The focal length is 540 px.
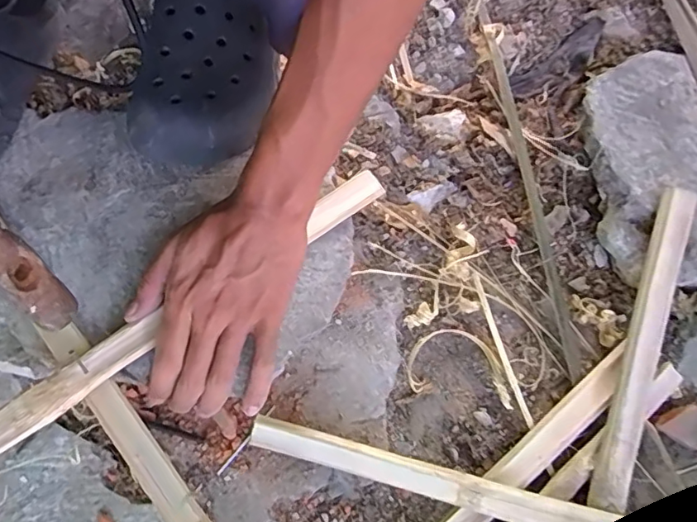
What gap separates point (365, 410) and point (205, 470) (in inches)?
5.43

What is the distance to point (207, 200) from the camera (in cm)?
43.6

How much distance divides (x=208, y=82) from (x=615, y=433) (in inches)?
16.73

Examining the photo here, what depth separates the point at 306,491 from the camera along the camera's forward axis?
0.425 meters

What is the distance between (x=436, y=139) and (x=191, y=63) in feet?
0.759

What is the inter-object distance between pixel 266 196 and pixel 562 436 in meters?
0.303

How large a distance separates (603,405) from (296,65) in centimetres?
35.5

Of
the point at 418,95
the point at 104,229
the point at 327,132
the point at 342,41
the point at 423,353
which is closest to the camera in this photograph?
the point at 342,41

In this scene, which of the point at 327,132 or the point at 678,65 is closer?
the point at 327,132

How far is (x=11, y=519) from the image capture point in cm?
39.3

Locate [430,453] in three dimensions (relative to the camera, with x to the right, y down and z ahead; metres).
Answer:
(0.066, 0.158, 0.449)

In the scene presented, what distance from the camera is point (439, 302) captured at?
480 mm

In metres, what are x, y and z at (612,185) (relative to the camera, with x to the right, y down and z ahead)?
(0.226, -0.065, 0.486)

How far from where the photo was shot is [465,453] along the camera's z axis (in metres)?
0.448

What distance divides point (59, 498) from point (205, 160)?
289 mm

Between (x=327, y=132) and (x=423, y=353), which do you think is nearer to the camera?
(x=327, y=132)

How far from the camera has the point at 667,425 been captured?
46.1 cm

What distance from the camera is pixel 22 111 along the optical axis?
44.5 cm

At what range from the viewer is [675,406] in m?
0.464

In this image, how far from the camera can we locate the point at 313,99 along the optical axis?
1.048 feet

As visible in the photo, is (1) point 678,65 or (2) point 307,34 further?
(1) point 678,65

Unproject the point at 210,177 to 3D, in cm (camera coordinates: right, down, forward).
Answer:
(-11.6, -7.0, 44.2)

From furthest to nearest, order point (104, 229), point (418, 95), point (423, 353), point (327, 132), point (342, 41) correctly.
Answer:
point (418, 95) > point (423, 353) > point (104, 229) > point (327, 132) > point (342, 41)
